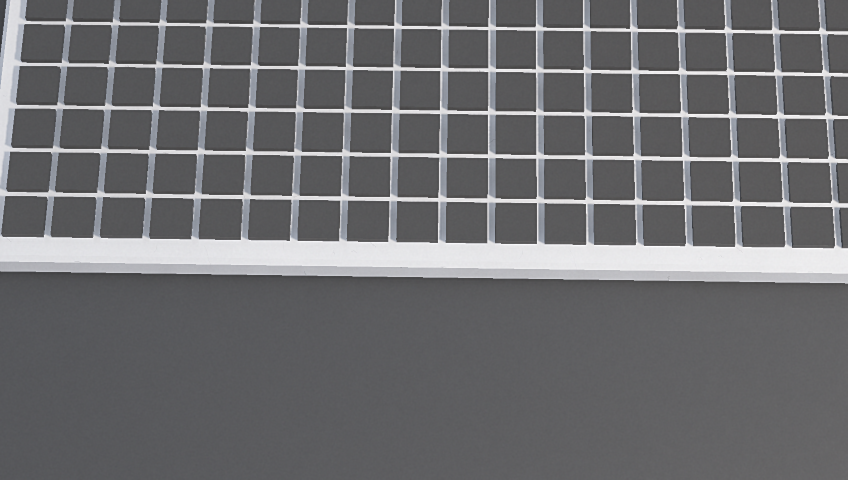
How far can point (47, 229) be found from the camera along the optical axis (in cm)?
76.4

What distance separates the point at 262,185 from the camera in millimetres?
768

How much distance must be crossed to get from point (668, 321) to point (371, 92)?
148mm

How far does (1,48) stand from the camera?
79.8 cm

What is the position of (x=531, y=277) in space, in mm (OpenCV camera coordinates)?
(42, 15, 767)

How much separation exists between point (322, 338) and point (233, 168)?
0.075 meters

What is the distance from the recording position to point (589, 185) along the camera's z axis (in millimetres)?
770

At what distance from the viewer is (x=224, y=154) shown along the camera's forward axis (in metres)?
0.776

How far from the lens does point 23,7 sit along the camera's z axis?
31.61 inches

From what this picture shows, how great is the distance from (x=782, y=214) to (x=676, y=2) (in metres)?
0.100

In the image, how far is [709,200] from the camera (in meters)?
0.766

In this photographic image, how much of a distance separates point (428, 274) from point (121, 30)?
0.160m

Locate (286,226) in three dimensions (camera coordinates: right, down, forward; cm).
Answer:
(-5.3, -0.5, 76.1)

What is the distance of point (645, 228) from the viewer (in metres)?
0.760

